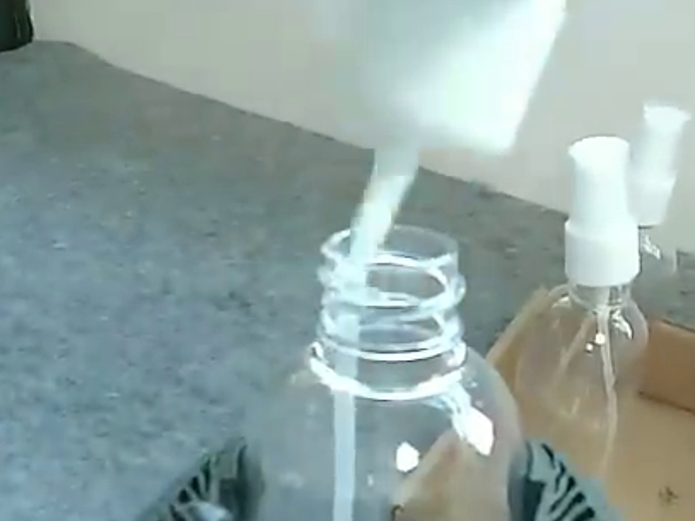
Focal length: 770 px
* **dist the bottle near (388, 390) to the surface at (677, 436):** 266 millimeters
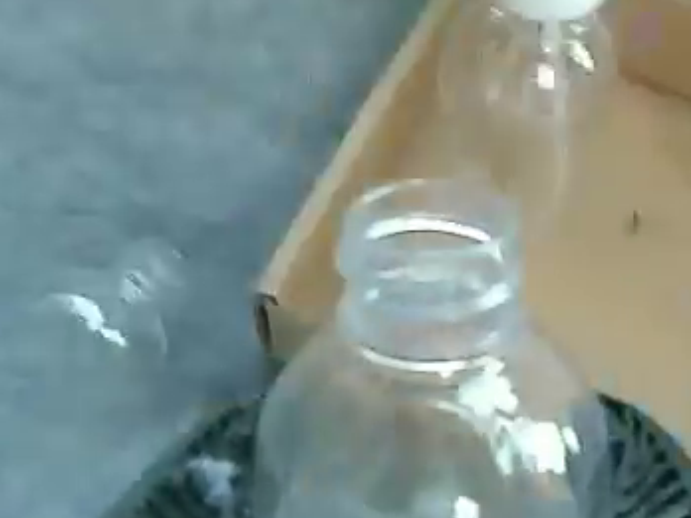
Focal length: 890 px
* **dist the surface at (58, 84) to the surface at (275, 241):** 90 millimeters
